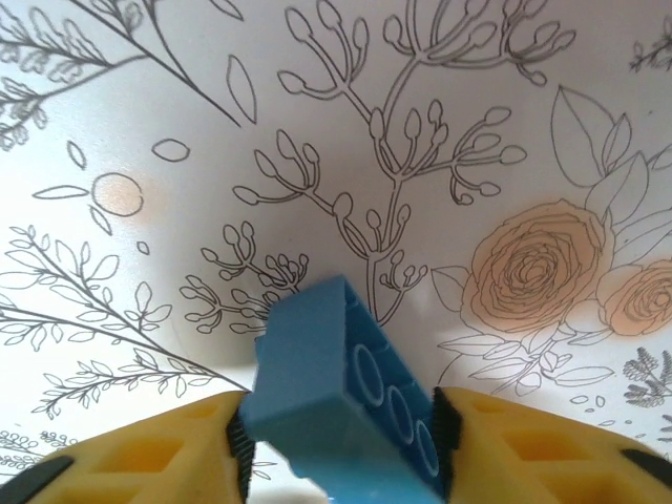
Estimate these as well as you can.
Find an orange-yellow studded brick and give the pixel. I don't see any orange-yellow studded brick in this image.
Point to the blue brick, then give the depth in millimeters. (336, 389), 67 mm
